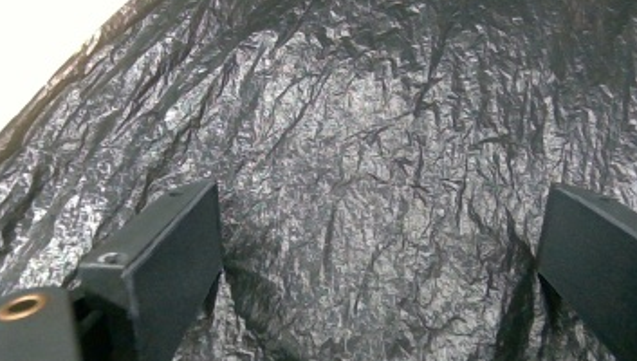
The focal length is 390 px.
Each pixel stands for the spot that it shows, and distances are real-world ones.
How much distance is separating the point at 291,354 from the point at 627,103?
4.83 inches

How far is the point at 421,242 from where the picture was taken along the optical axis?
10.0 centimetres

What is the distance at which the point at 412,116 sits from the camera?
0.385 feet

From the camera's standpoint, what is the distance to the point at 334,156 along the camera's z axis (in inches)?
4.45

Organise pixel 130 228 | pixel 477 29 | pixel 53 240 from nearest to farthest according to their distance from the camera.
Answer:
pixel 130 228 → pixel 53 240 → pixel 477 29

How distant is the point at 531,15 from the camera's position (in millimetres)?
135

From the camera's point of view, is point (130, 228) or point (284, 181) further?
point (284, 181)

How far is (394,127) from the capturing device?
0.12m

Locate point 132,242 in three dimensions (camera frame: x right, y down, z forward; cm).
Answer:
(-2.9, 1.0, 6.4)

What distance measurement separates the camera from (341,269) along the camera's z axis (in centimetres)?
9.8

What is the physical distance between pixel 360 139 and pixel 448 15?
6.2 cm

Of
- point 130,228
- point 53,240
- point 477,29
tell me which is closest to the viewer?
point 130,228

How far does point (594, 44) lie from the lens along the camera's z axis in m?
0.13

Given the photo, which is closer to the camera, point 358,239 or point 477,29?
point 358,239

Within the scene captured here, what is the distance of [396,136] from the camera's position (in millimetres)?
115

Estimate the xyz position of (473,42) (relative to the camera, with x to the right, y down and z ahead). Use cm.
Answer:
(5.3, -4.7, 13.0)

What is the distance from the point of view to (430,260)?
0.321ft

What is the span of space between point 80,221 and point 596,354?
11.9 centimetres

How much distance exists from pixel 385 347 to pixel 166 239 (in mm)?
55

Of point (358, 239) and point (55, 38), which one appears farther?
point (55, 38)

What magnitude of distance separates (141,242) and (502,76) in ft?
0.38

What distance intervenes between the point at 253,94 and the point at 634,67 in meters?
0.12

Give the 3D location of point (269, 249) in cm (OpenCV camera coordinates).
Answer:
(-1.2, 1.7, 9.8)
